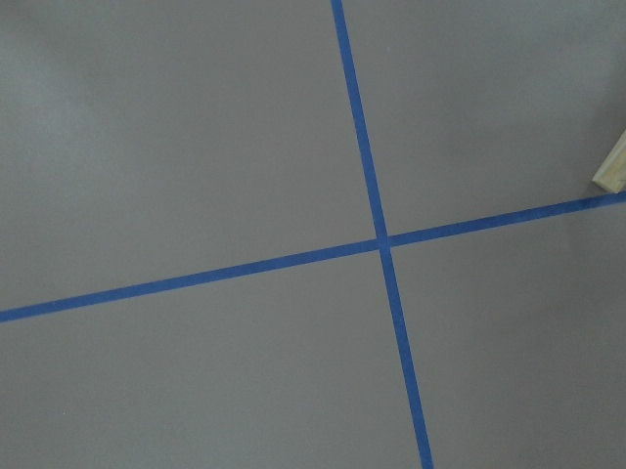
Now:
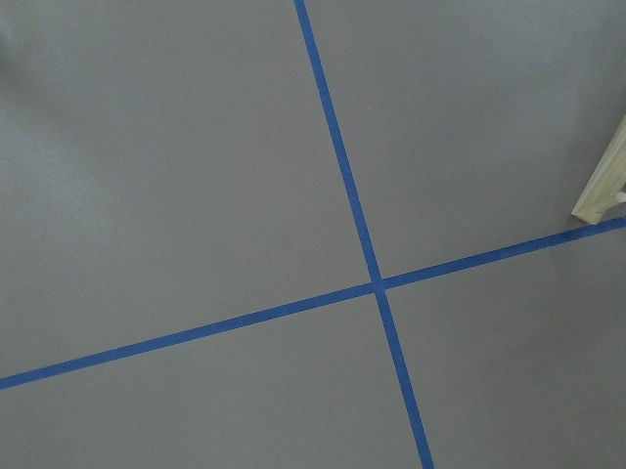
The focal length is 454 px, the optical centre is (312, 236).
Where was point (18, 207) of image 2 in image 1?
[2, 134]
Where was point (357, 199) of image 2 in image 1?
[368, 150]
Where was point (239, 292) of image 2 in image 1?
[237, 240]
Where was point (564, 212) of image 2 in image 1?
[585, 178]
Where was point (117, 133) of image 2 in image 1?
[113, 60]
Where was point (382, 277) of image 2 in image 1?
[389, 234]
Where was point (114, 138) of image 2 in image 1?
[109, 65]
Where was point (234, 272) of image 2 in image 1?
[233, 218]
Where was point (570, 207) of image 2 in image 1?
[592, 173]
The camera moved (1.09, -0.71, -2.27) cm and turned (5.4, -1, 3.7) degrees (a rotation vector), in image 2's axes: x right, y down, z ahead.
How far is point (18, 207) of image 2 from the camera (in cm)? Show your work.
Same point in image 1: (2, 134)
Lens distortion: small
Corrected for the turn = (2, 134) rotated by (-5.4, 1, -3.7) degrees = (13, 198)
Parallax in y = 198 − 207 = -9 px, too small to triangulate
Depth by eye ≈ 46.2 cm
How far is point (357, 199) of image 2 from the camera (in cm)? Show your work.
Same point in image 1: (368, 150)
Lens distortion: small
Corrected for the turn = (368, 150) rotated by (-5.4, 1, -3.7) degrees = (371, 190)
Parallax in x = 371 − 357 = 14 px
Pixels from centre = 371 − 312 = 59 px
Depth = (focal length × move right − pixels from centre × move ahead) / parallax = (454 × 1.09 − 59 × (-2.27)) / 14 = (494.86 − (-133.93)) / 14 = 628.79 / 14 = 44.9 cm
